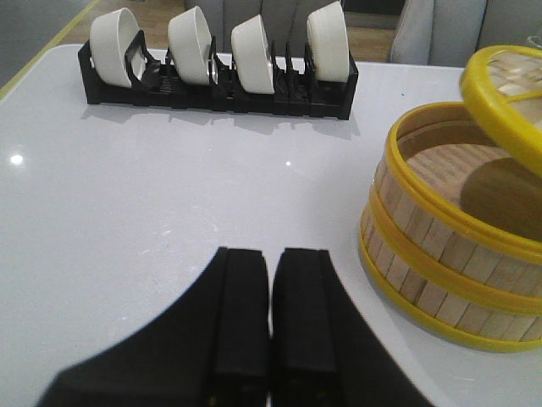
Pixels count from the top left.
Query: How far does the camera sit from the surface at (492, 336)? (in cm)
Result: around 35.7 cm
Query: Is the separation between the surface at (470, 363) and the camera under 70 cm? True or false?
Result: true
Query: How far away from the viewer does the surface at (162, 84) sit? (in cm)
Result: around 66.6 cm
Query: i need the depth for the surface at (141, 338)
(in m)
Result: around 0.074 m
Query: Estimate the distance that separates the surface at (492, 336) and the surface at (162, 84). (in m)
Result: around 0.558 m
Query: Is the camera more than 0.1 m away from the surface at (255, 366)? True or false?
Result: false
